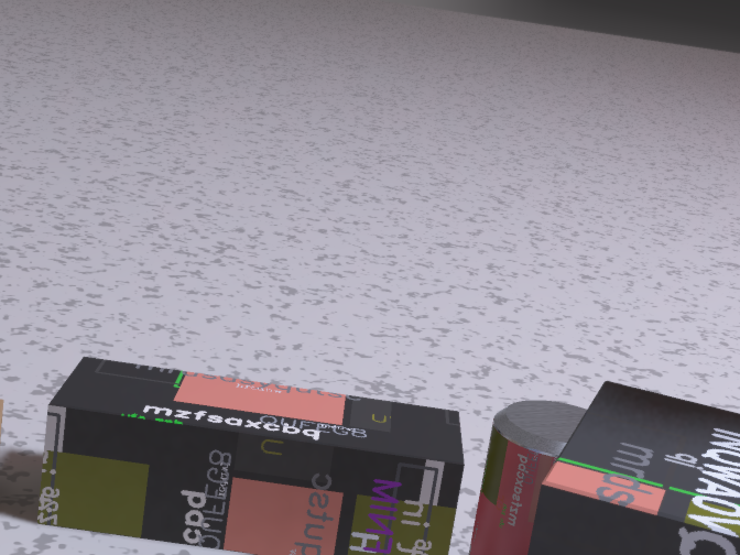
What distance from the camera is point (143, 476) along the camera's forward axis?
25.94 inches

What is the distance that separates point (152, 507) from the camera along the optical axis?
0.663 metres

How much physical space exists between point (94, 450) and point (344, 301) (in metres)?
0.482

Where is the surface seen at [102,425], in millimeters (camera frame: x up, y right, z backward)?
(-72, -129, -653)

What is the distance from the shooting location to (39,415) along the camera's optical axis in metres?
0.797

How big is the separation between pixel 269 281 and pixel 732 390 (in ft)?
1.291

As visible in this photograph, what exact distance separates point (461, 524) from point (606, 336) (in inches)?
17.11

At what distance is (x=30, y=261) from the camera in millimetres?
1097

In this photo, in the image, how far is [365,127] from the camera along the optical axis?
6.668 ft

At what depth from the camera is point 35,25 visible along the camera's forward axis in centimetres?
262.0

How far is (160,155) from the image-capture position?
5.214 ft

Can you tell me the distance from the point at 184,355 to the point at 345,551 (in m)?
0.304

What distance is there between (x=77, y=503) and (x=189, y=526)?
5.6 centimetres

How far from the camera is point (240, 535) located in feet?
2.185

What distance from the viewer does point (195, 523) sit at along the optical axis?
0.665 m

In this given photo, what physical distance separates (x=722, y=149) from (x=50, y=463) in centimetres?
196.2

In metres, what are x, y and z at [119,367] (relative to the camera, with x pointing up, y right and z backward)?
(-0.047, -0.132, -0.711)

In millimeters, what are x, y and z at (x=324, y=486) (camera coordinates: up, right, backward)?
(-102, -22, -658)
